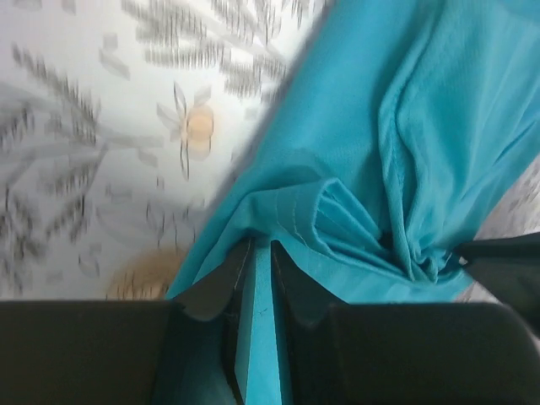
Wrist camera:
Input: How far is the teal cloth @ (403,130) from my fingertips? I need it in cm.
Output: 9.7 centimeters
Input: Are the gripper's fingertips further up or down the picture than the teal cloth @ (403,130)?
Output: down
